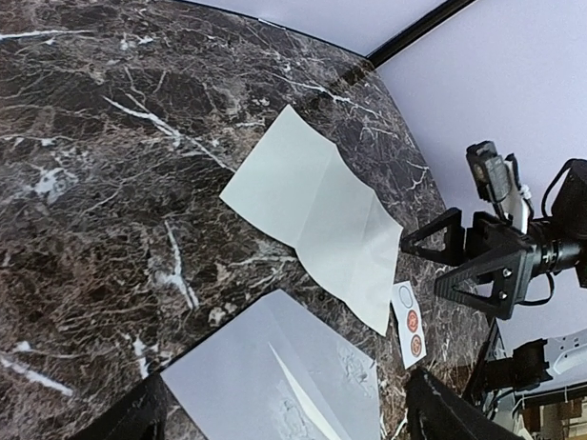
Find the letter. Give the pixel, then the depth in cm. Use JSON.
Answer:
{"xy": [411, 322], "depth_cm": 41.5}

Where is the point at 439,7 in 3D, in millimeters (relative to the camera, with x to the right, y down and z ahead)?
(359, -511, 621)

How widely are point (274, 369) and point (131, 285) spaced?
133 mm

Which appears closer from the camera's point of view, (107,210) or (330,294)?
(107,210)

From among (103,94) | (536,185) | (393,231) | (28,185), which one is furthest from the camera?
(536,185)

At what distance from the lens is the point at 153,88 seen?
0.273m

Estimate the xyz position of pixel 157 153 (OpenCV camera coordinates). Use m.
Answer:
(-0.114, -0.056, 0.255)

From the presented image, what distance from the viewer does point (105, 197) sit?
0.211 m

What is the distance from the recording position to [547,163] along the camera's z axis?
56.9 centimetres

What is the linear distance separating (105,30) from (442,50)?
0.733m

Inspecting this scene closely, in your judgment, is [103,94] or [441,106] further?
[441,106]

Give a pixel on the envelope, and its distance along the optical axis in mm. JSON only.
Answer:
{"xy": [284, 398], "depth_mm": 247}

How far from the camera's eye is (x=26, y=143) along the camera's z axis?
0.581ft

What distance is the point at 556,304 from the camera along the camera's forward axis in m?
0.600

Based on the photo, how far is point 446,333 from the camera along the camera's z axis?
0.485 m

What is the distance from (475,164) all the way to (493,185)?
1.03 inches

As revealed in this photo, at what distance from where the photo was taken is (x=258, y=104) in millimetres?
367

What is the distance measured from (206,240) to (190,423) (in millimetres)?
143

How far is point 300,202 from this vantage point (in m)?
0.353
